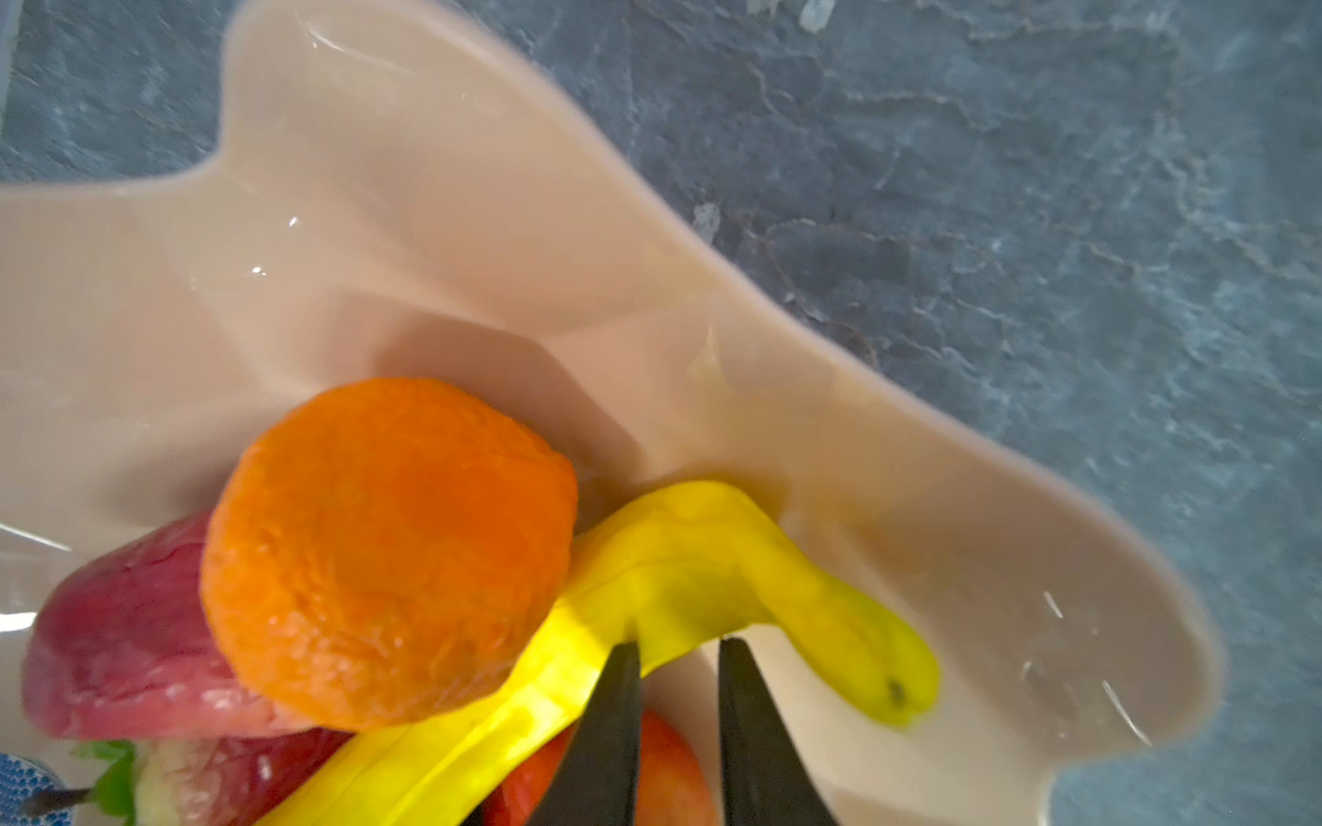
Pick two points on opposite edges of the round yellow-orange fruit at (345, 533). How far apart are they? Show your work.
Actual size ≈ 5.1 cm
Edges: (231, 475), (533, 631)
Size in the image = √((533 − 231)² + (631 − 475)²) = 340 px
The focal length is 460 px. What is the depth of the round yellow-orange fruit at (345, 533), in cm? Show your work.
Depth = focal length × actual size ÷ size in the image = 460 × 5.1 ÷ 340 = 6.9 cm
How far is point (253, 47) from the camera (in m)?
0.111
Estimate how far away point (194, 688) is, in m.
0.082
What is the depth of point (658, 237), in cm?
11.0
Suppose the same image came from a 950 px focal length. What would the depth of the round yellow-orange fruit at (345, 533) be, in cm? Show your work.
Depth = focal length × actual size ÷ size in the image = 950 × 5.1 ÷ 340 = 14.2 cm
